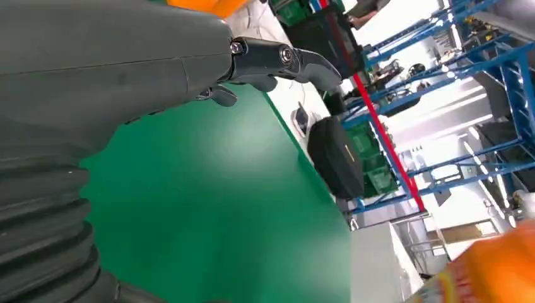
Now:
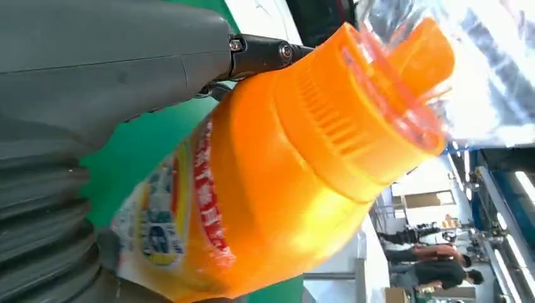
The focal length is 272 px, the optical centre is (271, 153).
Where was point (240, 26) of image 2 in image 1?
hidden
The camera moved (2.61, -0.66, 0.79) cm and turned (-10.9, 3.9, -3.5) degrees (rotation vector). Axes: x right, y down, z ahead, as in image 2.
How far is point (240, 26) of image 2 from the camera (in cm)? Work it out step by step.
Same point in image 1: hidden, so can't triangulate
Depth by eye ≈ 71.9 cm
